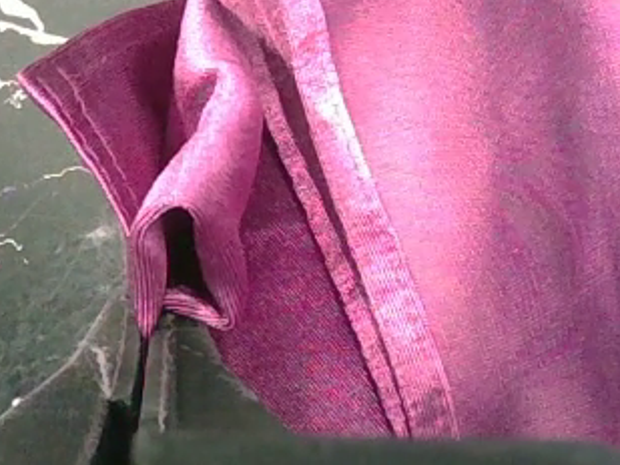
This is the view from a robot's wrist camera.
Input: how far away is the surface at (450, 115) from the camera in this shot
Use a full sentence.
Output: The distance from the camera to the surface at (450, 115) is 15.8 cm.
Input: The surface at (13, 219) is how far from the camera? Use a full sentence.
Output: Relative to the camera, the surface at (13, 219) sits at a depth of 19.2 cm.
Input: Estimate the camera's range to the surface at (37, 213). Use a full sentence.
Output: The distance between the lens and the surface at (37, 213) is 19.1 cm.
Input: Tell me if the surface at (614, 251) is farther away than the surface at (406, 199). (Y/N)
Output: N
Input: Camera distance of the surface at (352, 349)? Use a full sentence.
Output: Along the camera's viewing axis, the surface at (352, 349) is 15.6 cm out.
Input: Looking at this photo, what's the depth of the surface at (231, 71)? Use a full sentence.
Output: From the lens, the surface at (231, 71) is about 15.5 cm away.
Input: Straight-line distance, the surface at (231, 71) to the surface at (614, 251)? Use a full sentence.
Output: The direct distance between the surface at (231, 71) and the surface at (614, 251) works out to 6.9 cm.
